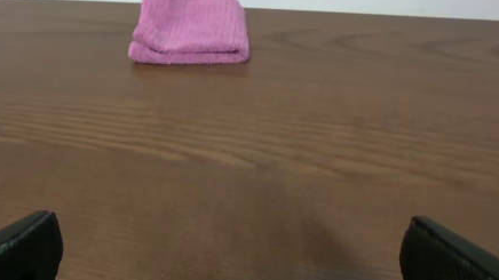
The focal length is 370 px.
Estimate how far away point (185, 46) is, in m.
0.464
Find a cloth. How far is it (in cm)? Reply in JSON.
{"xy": [191, 28], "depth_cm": 48.4}
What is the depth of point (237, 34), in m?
0.467
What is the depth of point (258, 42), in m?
0.518
